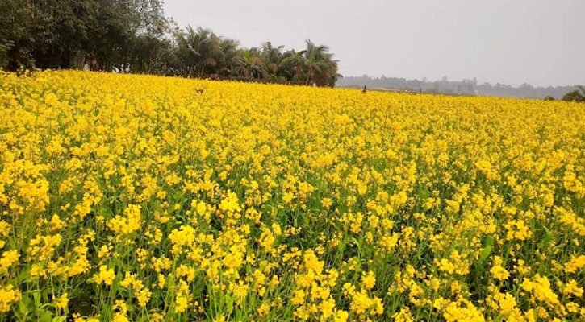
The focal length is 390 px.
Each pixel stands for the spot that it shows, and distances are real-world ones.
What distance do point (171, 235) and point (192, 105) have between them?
7.34 m

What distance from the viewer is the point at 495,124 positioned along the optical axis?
1169 centimetres

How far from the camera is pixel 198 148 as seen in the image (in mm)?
4973

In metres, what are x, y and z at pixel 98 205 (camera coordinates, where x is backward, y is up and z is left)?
(-3.49, -0.40, 1.74)

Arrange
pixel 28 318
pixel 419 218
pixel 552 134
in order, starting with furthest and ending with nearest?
pixel 552 134, pixel 419 218, pixel 28 318

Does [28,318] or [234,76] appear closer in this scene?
[28,318]

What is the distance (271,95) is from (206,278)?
1315cm

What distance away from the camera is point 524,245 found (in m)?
3.88

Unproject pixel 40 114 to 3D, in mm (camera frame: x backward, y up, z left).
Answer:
(-5805, 692, 3753)

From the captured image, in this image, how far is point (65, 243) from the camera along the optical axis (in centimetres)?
311

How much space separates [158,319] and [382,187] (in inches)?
130

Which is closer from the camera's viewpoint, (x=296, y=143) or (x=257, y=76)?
(x=296, y=143)

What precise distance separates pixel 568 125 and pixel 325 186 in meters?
10.2

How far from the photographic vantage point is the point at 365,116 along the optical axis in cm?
1222

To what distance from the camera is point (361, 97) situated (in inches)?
727

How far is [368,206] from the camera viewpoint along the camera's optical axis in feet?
12.4

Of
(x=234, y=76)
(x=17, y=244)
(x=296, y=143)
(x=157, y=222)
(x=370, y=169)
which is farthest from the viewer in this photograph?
(x=234, y=76)

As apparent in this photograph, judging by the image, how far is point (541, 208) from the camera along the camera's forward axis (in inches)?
169

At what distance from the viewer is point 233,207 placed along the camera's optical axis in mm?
2502

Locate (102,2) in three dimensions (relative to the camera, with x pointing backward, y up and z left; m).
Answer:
(-25.83, 10.57, 12.58)

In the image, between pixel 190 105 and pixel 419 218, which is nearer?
pixel 419 218

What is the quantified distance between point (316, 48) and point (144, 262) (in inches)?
1539

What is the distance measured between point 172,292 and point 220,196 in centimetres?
224
